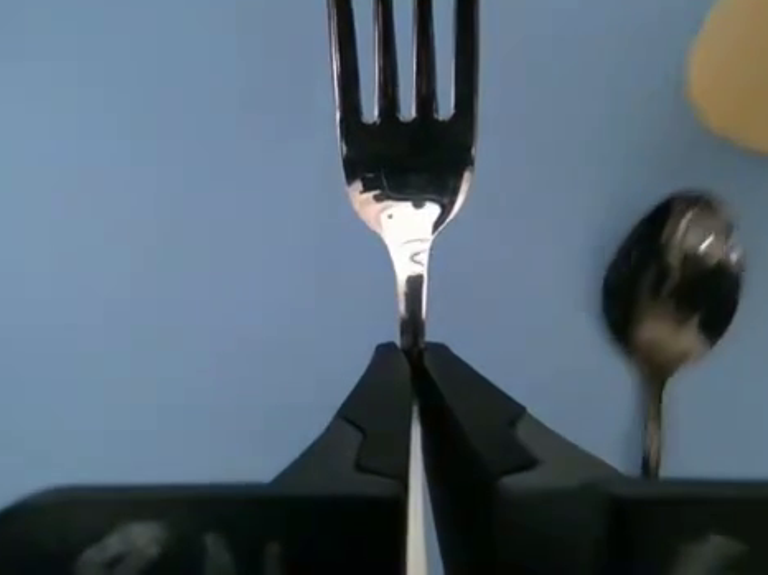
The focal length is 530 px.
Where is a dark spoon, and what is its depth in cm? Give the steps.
Pixel: (673, 295)
Opposite edges: (602, 299), (708, 350)
Apparent size = √((708 - 602)² + (350 - 299)²) = 118 px
Physical size ≈ 3.5 cm
Distance = focal length × physical size / apparent size = 530 × 3.5 / 118 = 15.7 cm
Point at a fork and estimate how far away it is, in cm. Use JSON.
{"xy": [407, 149], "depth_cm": 10.3}
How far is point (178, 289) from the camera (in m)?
0.19
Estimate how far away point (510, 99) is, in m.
0.19
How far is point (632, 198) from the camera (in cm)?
17.5
